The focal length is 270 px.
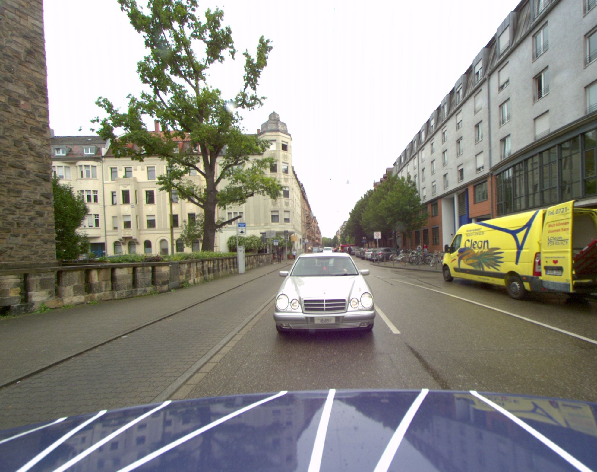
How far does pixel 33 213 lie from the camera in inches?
405

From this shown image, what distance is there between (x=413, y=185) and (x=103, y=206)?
44.5 meters

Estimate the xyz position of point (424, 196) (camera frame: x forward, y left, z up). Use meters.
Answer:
(38.39, -18.78, 5.75)

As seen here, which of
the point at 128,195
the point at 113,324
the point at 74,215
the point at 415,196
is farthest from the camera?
the point at 128,195

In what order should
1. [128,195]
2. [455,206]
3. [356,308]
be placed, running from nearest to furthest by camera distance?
1. [356,308]
2. [455,206]
3. [128,195]

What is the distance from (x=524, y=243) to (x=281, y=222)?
3519cm

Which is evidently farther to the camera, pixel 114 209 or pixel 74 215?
pixel 114 209

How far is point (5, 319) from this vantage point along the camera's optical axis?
23.4 ft

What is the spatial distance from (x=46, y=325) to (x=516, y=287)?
38.1ft

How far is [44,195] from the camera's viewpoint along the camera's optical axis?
10600 millimetres

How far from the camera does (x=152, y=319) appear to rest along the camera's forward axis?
7.06 metres

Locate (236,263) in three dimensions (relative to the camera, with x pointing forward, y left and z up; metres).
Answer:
(17.94, 3.71, -1.80)

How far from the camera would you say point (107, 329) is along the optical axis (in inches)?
244

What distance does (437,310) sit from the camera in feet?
21.9

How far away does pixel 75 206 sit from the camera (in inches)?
604

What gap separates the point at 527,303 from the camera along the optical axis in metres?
6.56

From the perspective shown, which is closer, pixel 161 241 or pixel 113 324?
pixel 113 324

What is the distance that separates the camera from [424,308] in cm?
687

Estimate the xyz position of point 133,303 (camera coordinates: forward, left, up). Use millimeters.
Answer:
(9196, 5017, -2121)

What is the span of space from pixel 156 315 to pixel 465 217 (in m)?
29.4

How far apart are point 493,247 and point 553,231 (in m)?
2.30

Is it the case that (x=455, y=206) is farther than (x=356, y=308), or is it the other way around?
(x=455, y=206)

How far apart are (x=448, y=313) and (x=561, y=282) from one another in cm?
246
